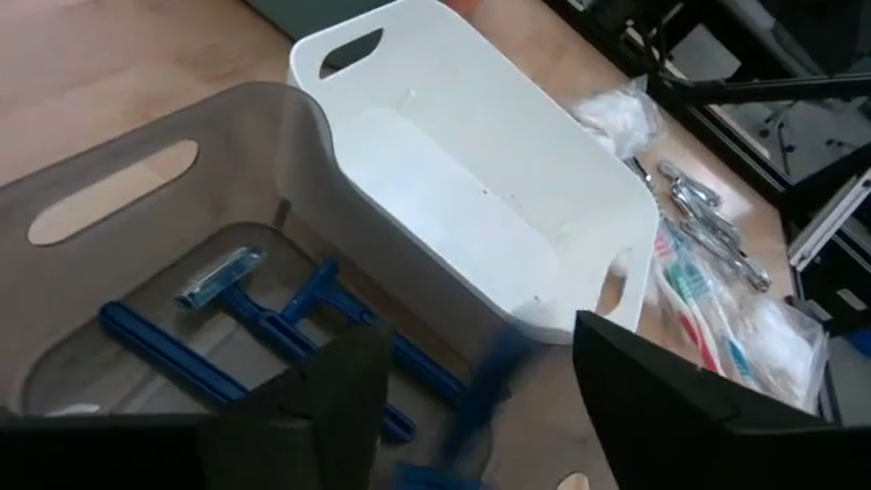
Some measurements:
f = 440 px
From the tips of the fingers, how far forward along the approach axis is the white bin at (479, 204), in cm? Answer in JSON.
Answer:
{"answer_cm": 20.5}
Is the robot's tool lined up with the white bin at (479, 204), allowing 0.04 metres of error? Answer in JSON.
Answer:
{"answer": true}
